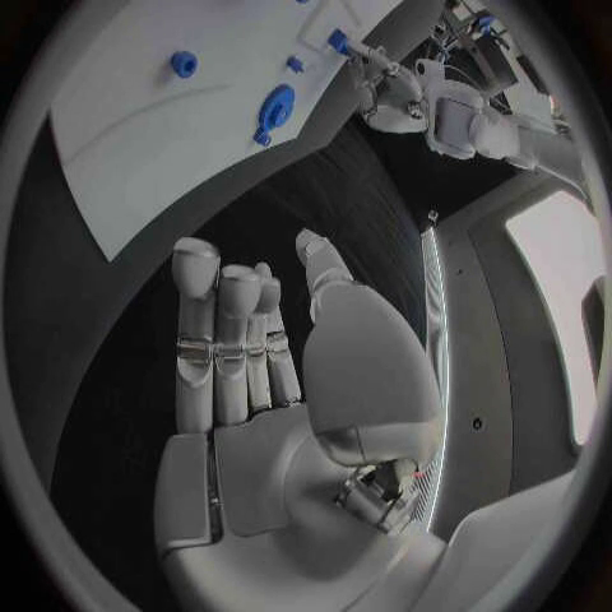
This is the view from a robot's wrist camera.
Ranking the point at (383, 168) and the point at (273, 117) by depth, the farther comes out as the point at (383, 168).
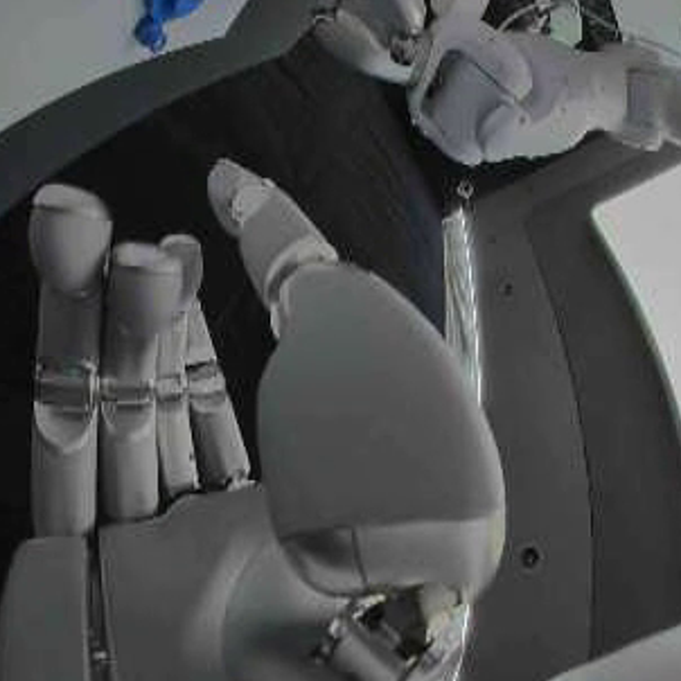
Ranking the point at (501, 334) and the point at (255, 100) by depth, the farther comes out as the point at (501, 334).
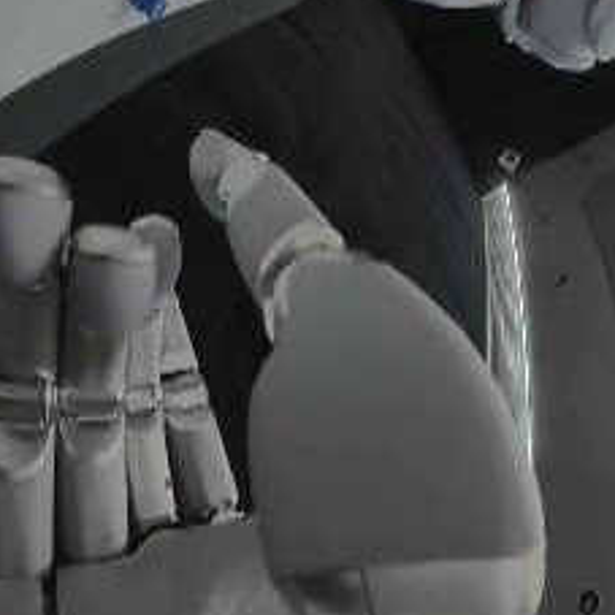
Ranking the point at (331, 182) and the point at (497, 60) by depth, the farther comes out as the point at (497, 60).
